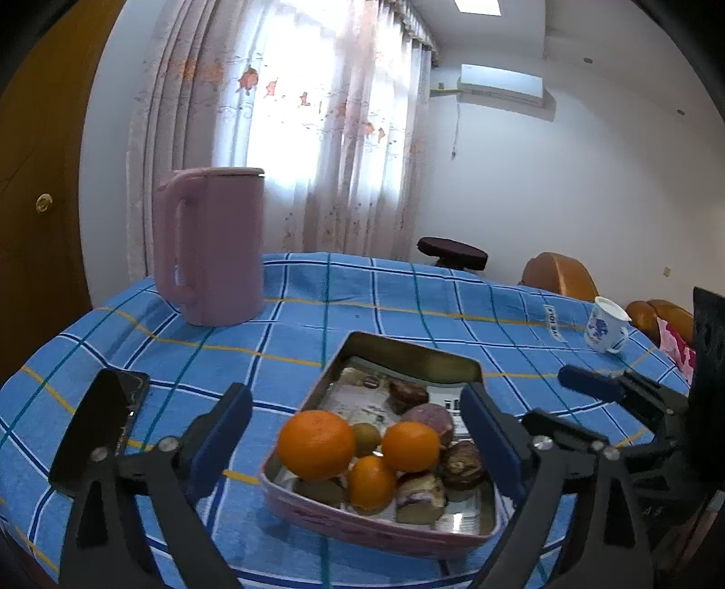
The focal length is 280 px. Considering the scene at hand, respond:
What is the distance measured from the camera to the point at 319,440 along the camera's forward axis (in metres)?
0.139

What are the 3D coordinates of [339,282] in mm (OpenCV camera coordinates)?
(-26, -48, 473)

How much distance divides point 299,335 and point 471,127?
271.9 centimetres

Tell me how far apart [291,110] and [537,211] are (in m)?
2.225

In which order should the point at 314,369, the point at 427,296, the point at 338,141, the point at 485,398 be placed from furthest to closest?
the point at 338,141 → the point at 427,296 → the point at 314,369 → the point at 485,398

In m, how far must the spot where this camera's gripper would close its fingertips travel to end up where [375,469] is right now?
0.080

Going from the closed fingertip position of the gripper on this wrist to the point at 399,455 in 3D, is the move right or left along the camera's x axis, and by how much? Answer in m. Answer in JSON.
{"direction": "right", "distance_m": 0.029}

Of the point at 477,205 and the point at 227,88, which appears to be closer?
the point at 227,88

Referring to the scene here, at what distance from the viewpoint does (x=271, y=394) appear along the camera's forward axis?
0.253 meters

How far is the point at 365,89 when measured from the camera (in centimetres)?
127.8

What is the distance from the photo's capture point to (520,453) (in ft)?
0.211

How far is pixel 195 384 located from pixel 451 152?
2.775 metres

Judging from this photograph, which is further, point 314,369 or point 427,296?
point 427,296

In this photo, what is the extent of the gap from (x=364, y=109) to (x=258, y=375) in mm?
1688

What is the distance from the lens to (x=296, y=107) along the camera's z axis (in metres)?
1.005

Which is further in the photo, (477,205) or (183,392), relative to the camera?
(477,205)

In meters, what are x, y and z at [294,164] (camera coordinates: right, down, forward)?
(-0.284, -0.689, 1.165)

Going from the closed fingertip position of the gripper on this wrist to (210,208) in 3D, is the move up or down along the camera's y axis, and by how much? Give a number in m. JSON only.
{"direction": "up", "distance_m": 0.158}

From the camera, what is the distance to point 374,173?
5.933 ft

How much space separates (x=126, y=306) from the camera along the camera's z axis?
295 millimetres

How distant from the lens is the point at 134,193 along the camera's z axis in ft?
1.863

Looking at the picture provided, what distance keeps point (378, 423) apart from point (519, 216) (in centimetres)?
261.3

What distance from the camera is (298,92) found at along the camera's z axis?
3.178 ft

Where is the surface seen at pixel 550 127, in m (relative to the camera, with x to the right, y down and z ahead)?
(1.806, -1.679, 1.650)

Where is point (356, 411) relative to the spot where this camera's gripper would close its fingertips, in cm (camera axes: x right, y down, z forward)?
(0.2, 6.2, 12.1)

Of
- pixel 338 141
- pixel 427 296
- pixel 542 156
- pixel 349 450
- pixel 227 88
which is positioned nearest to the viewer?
pixel 349 450

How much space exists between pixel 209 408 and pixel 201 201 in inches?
9.26
